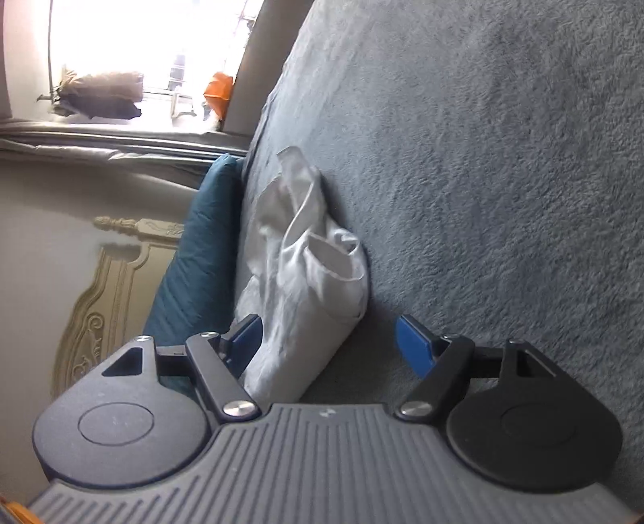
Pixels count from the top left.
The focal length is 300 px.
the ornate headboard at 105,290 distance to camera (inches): 48.5
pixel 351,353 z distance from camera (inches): 7.9
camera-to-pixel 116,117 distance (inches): 61.2
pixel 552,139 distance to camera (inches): 3.3
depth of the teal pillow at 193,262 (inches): 34.5
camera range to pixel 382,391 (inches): 6.4
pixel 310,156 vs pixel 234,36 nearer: pixel 310,156
